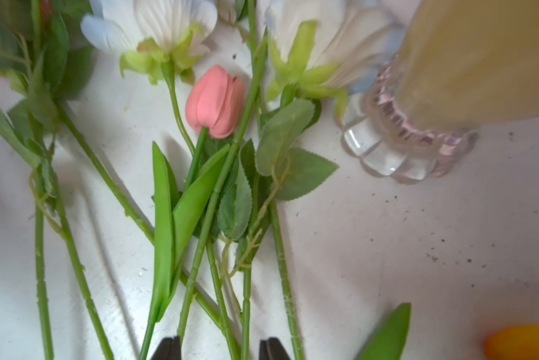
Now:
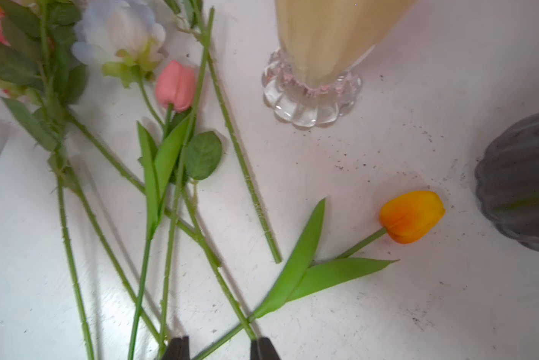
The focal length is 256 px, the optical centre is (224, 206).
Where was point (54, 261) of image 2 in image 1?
[25, 314]
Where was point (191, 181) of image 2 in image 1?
[223, 238]
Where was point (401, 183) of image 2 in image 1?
[520, 297]
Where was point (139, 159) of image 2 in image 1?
[152, 197]
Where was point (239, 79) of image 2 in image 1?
hidden
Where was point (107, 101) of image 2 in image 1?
[118, 104]
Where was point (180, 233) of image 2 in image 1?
[197, 309]
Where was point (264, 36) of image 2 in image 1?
hidden
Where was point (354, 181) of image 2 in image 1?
[450, 282]
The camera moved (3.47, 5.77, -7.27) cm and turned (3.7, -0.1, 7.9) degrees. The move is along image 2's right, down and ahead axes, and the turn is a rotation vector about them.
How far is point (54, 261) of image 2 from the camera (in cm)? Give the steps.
In image 1: (25, 314)
Lens distortion: small, but non-square pixels can throw off triangulation
Estimated depth ≈ 26.4 cm
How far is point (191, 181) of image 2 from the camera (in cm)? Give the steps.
In image 1: (223, 238)
Lens distortion: small
With the camera's turn undone = (223, 238) rotated by (-3.7, 0.1, -7.9) degrees = (229, 255)
Disparity in y = 255 - 181 = 74 px
Pixels from centre = 255 - 206 = 49 px
Depth = (focal length × move down - pixels from centre × move ahead) / disparity = (256 × 5.77 - 49 × (-7.27)) / 74 = (1477.12 - (-356.23)) / 74 = 1833.35 / 74 = 24.8 cm
